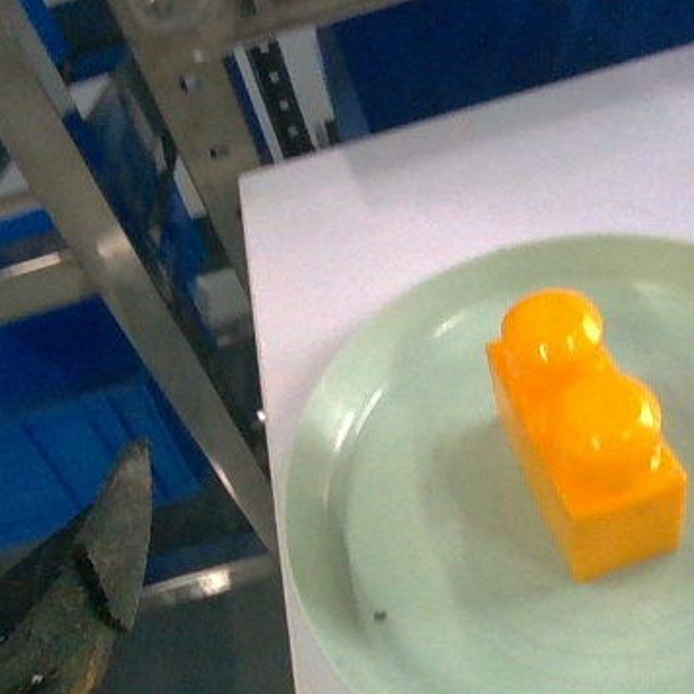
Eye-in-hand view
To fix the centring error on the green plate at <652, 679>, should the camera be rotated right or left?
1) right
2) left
1) right
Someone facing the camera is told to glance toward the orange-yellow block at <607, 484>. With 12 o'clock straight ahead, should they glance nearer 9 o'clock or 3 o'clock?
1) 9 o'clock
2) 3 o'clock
1) 9 o'clock
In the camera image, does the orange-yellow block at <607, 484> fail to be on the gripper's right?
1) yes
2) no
2) no
